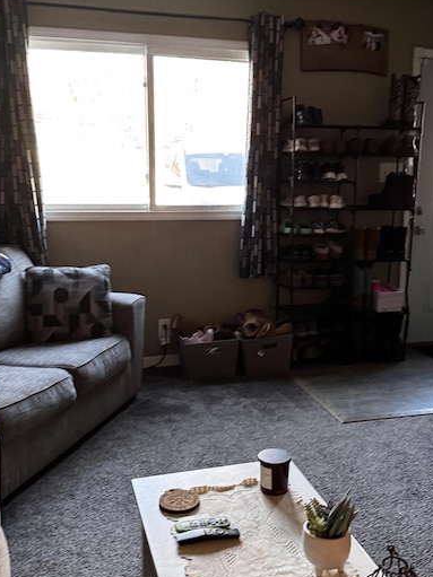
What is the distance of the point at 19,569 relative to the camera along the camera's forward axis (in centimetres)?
218

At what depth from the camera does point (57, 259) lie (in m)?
4.00

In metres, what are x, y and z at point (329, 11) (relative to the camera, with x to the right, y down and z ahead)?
(0.74, -1.82, 4.13)

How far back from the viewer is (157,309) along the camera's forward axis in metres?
4.20

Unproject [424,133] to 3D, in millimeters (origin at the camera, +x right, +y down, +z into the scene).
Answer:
(1469, -1093, 4397)

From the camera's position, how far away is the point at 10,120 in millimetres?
3698

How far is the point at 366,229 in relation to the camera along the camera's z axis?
411 cm

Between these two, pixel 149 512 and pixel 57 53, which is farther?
pixel 57 53

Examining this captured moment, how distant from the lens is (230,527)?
5.43ft

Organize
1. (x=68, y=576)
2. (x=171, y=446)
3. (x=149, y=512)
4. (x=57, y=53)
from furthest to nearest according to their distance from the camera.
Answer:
(x=57, y=53) > (x=171, y=446) > (x=68, y=576) > (x=149, y=512)

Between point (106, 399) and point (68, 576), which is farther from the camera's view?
point (106, 399)

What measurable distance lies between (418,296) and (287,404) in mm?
1636

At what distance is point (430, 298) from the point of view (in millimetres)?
4621

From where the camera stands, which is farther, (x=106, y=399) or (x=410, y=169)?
(x=410, y=169)

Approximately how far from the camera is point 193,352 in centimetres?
388

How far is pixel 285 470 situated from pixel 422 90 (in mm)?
3405

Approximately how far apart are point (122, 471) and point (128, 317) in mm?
906

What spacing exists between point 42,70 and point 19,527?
8.64 ft

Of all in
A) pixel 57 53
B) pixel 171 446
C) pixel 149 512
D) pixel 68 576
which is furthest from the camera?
pixel 57 53

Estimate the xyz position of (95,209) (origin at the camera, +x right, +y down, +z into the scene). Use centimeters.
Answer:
(-75, -49, 401)

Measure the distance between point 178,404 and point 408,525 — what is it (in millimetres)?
1550

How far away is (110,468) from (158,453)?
24 centimetres

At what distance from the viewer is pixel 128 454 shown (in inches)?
117
